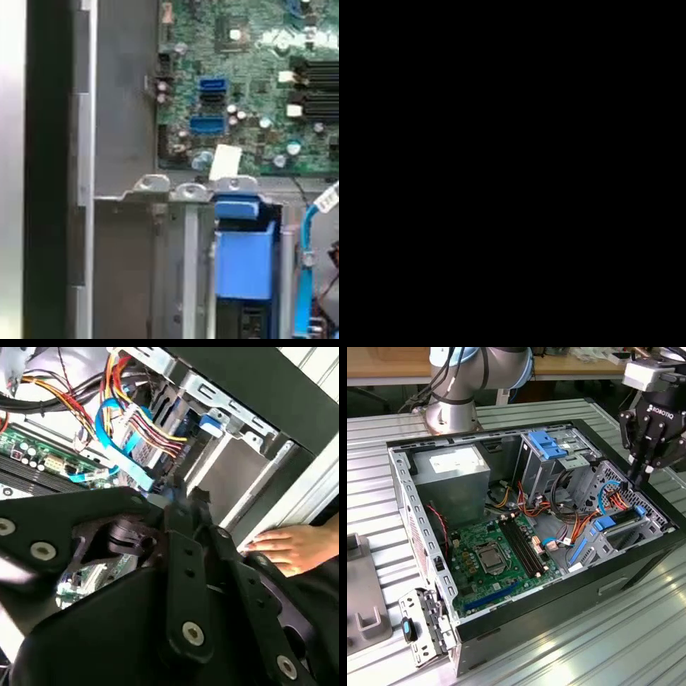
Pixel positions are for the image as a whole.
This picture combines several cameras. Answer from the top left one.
Question: Depth reading at the disk at [248, 275]? Reply in plain English.
Answer: The depth is 0.217 metres.

Question: Depth reading at the surface at [80, 327]? Reply in plain English.
Answer: The depth is 0.219 metres.

Question: Depth reading at the surface at [2, 250]? Reply in plain English.
Answer: The depth is 0.422 metres.

Question: Depth reading at the surface at [179, 153]? Reply in plain English.
Answer: The depth is 0.370 metres.

Question: Depth reading at the surface at [48, 289]? Reply in plain English.
Answer: The depth is 0.219 metres.

Question: Depth reading at the surface at [85, 289]? Reply in plain English.
Answer: The depth is 0.221 metres.

Question: Please verify whether the lens is less than 0.7 metres from the surface at [192, 167].
Answer: yep

Question: Please report the distance between the lens and the surface at [274, 3]. Reply in plain English.
Answer: Somewhere near 0.365 metres.

